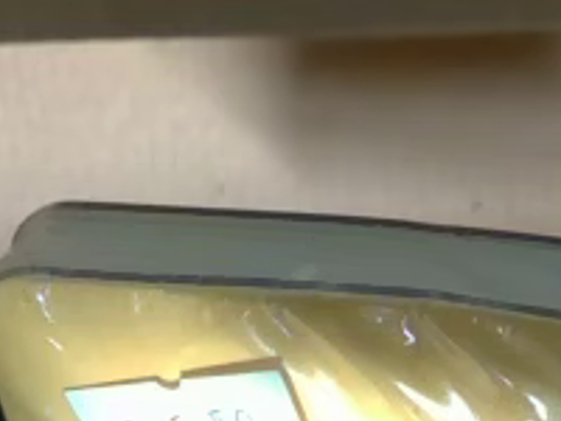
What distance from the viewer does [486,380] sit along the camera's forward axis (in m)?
0.078

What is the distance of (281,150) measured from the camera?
0.186 m

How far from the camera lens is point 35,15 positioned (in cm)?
7.9

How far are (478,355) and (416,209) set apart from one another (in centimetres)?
11.3

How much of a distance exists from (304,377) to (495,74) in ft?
0.354

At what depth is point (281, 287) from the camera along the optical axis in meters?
0.079

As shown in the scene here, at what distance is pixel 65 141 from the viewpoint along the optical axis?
19.1 cm

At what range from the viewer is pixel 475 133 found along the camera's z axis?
0.180m

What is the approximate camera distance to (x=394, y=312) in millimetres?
77

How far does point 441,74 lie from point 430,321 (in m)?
0.106

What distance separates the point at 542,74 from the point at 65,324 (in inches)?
4.65

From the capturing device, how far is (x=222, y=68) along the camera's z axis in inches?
7.10

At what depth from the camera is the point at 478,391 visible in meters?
0.079

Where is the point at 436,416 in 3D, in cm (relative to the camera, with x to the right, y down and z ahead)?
(1.4, 1.8, 8.1)

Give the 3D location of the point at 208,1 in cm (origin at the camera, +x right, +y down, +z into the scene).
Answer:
(-0.6, -1.7, 7.6)

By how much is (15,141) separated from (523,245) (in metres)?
0.136

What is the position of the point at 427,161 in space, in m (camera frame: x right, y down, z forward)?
(0.030, -0.010, 0.183)
